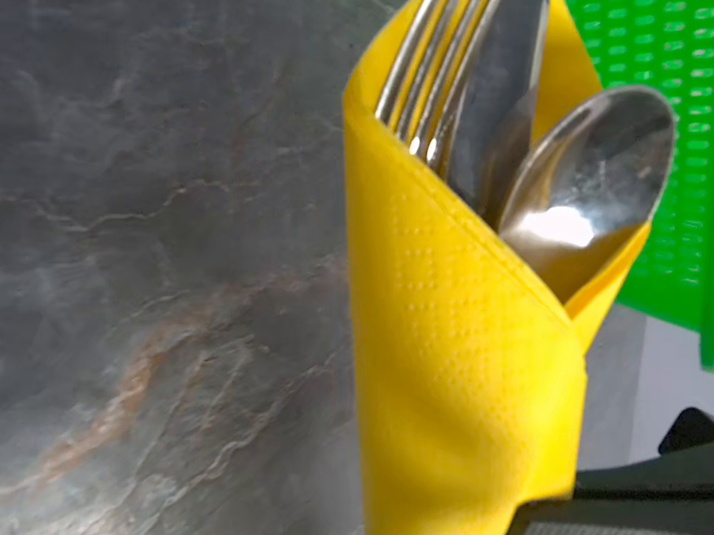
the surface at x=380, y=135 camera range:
3.5 in.
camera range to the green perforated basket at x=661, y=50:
9.1 in.
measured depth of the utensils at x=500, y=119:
3.9 in.
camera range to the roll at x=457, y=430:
3.9 in.
